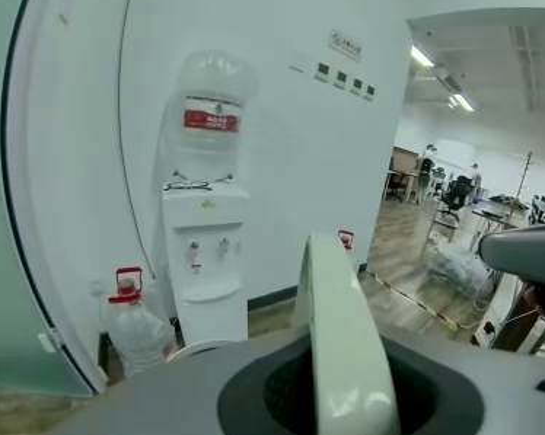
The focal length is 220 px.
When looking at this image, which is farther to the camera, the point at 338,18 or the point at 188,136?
the point at 338,18

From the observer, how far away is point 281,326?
122.3cm

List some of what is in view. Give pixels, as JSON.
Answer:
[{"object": "handle", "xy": [344, 346]}]

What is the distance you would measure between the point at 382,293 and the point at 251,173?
1272mm

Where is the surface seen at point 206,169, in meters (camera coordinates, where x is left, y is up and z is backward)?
(0.218, 0.154, -0.734)

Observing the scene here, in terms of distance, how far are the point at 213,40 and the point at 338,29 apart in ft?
2.064

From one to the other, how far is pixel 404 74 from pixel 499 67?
3.172m

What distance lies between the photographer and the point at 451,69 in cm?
268.0

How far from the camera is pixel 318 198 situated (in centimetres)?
123.2

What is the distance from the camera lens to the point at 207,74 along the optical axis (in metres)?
0.612

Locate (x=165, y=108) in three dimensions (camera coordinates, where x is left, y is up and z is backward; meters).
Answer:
(0.400, 0.381, -0.762)

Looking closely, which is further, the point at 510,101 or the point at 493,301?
the point at 510,101

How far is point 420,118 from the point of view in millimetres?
3803

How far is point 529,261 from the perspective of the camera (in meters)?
0.064

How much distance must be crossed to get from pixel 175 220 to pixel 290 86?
0.734 meters

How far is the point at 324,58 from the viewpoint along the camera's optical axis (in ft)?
3.042

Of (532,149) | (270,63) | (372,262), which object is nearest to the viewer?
(270,63)

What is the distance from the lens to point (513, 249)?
7.5cm
